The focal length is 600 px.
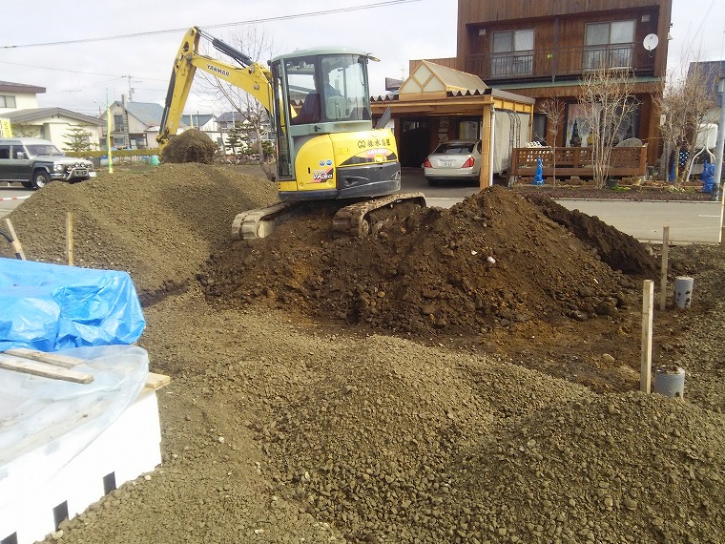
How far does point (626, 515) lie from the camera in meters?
3.19

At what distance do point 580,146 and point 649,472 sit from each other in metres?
22.7

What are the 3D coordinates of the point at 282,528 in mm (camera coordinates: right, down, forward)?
(-446, 1434, 3341)

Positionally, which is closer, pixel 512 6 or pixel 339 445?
pixel 339 445

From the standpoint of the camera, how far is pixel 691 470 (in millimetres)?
3335

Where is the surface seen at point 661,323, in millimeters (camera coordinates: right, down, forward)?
(3556, 607, 7081)

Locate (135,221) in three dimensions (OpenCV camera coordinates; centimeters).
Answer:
(-385, -85, 1012)

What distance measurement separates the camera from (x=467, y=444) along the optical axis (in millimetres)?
4221

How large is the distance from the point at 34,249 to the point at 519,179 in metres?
17.9

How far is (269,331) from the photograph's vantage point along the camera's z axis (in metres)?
6.91

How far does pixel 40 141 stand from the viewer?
2412 centimetres

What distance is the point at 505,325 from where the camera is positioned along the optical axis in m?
7.02

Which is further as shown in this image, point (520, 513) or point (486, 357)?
point (486, 357)

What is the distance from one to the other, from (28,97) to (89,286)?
5059 cm

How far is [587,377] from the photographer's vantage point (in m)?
5.54

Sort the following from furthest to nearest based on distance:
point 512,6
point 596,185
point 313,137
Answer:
point 512,6 → point 596,185 → point 313,137

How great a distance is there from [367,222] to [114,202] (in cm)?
454

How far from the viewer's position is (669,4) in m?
24.3

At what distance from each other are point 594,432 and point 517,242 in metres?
4.72

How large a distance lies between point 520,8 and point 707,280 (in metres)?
21.6

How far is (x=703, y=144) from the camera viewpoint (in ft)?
78.9

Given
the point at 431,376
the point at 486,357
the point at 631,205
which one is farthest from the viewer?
the point at 631,205

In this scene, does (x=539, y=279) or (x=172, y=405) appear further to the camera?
(x=539, y=279)
